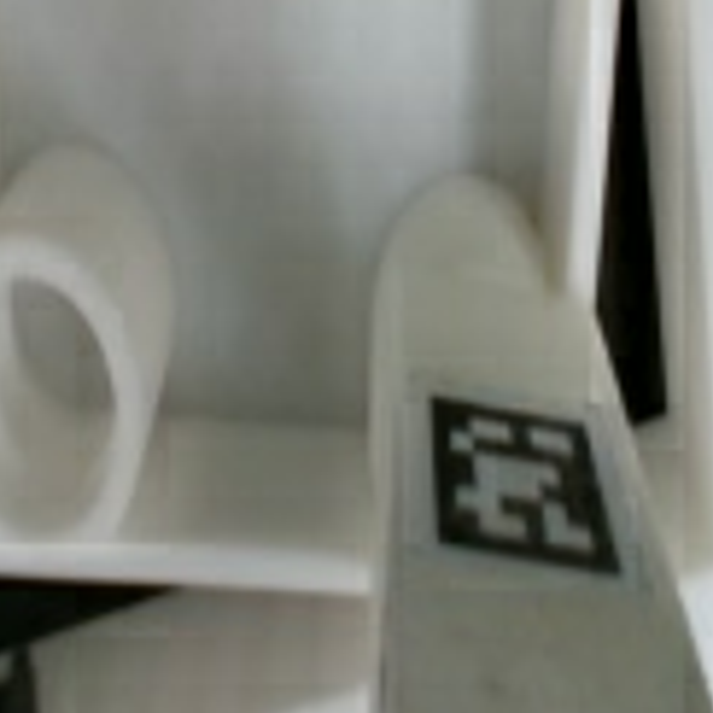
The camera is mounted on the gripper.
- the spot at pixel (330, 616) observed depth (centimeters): 16.3
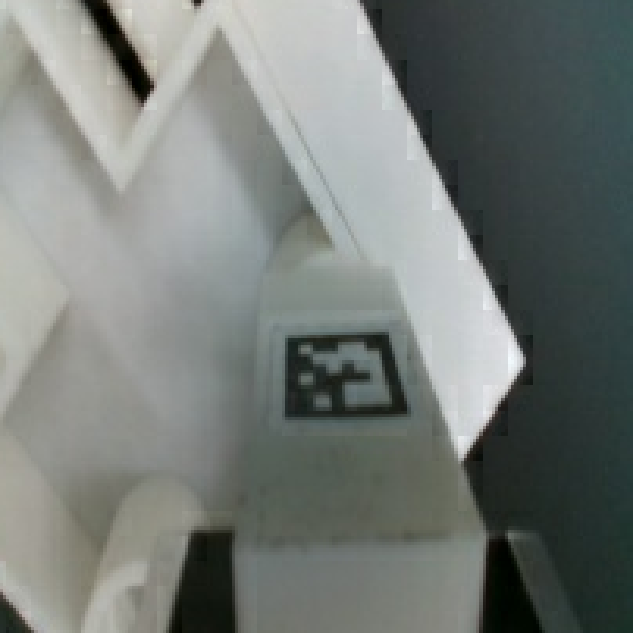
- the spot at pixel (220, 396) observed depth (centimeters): 15.4
